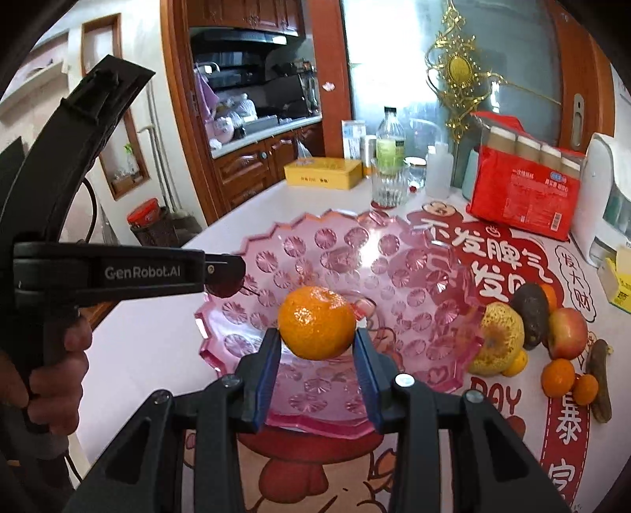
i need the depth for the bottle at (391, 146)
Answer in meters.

About 0.492 meters from the camera.

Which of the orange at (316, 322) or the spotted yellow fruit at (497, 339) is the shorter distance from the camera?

Going with the orange.

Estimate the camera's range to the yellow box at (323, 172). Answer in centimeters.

Looks like 54.8 centimeters.

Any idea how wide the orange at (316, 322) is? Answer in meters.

0.039 meters wide.

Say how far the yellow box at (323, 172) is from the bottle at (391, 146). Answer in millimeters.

Straight line: 174 millimeters.

